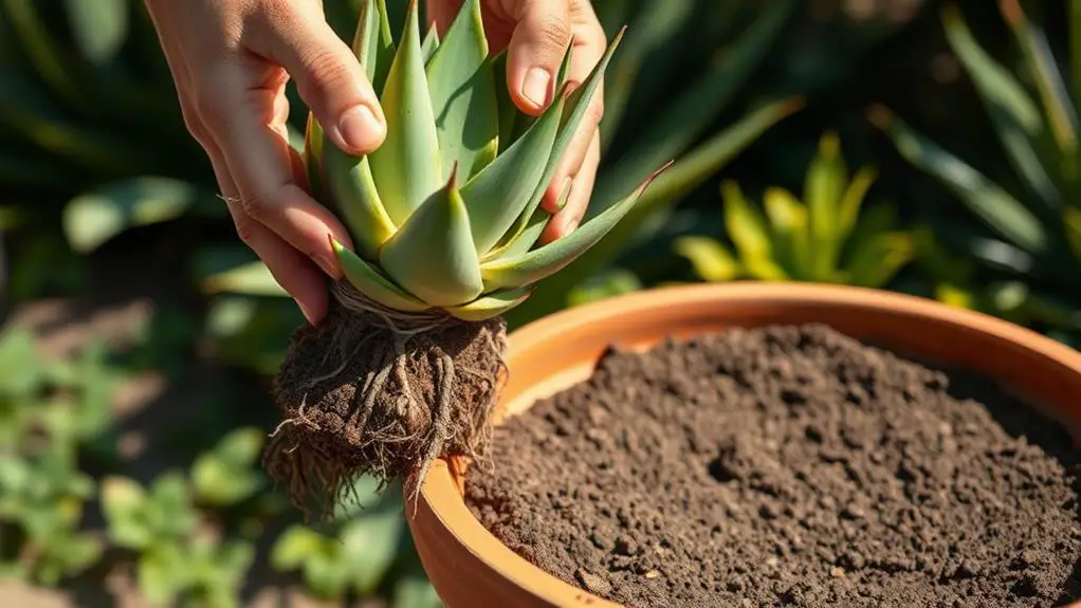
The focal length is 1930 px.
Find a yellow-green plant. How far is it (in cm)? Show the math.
Position in the image: (806, 231)
Opposite edges: (675, 245), (895, 221)
Size in the image = √((895 - 675)² + (245 - 221)²) = 221 px
True size ≈ 19.2 cm
Depth = focal length × true size / size in the image = 1930 × 19.2 / 221 = 167.7 cm
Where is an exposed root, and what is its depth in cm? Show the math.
Position in the image: (381, 400)
Opposite edges: (263, 458), (504, 335)
Size in the image = √((504 - 263)² + (458 - 335)²) = 271 px
True size ≈ 13.7 cm
Depth = focal length × true size / size in the image = 1930 × 13.7 / 271 = 97.6 cm
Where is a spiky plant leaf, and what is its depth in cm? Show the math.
Position in the image: (556, 247)
Opposite edges: (486, 289), (670, 163)
Size in the image = √((670 - 486)² + (289 - 163)²) = 223 px
True size ≈ 10.9 cm
Depth = focal length × true size / size in the image = 1930 × 10.9 / 223 = 94.3 cm
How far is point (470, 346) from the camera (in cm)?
99.7
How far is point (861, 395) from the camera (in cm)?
114.7
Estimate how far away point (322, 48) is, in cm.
90.3
